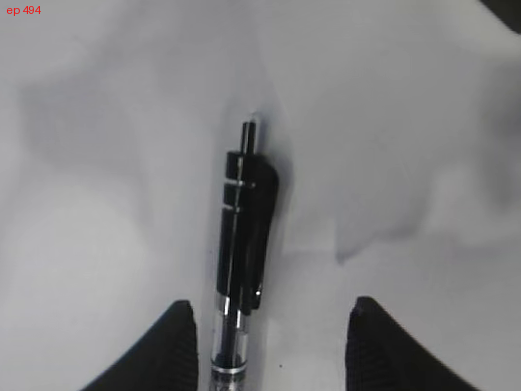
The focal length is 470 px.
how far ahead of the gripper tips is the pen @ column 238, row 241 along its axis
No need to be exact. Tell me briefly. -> Around 2 cm to go.
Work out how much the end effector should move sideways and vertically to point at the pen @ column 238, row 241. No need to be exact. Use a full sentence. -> Move 1 cm to the left and 1 cm up to align with the pen @ column 238, row 241.
